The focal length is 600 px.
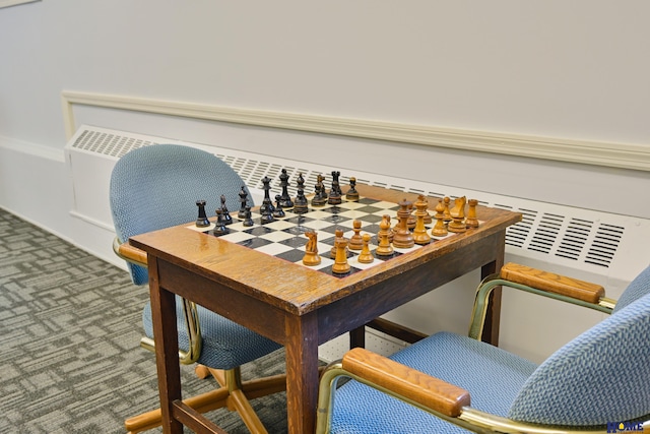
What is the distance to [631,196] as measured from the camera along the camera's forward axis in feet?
5.48

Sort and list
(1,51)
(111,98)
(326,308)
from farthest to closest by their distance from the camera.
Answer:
(1,51) > (111,98) > (326,308)

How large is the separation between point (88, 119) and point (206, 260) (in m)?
2.79

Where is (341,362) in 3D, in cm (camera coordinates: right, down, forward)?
(3, 27, 109)

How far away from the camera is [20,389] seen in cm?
221

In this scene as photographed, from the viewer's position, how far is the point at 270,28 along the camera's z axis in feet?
8.16

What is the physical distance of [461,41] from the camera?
6.22 ft

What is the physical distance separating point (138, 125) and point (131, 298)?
0.98 meters

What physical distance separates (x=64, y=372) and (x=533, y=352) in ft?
5.72

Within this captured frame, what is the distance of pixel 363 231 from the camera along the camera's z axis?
1.50 meters

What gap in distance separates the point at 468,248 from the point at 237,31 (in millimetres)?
1616

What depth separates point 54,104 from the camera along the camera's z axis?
3971 mm

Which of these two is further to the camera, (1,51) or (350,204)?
(1,51)

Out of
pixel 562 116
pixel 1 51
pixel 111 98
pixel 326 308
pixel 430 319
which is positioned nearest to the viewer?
pixel 326 308

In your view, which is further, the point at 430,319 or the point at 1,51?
the point at 1,51

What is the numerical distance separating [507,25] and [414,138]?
18.7 inches

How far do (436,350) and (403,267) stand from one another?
286 millimetres

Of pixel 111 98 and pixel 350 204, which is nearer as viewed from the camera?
pixel 350 204

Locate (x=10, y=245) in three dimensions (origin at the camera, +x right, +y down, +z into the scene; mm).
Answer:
(-2037, 184, 3861)

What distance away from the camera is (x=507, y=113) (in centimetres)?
185

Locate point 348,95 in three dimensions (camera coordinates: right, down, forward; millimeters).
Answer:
(91, -463, 2264)

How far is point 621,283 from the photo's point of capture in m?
1.63

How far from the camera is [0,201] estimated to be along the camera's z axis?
4.80 meters
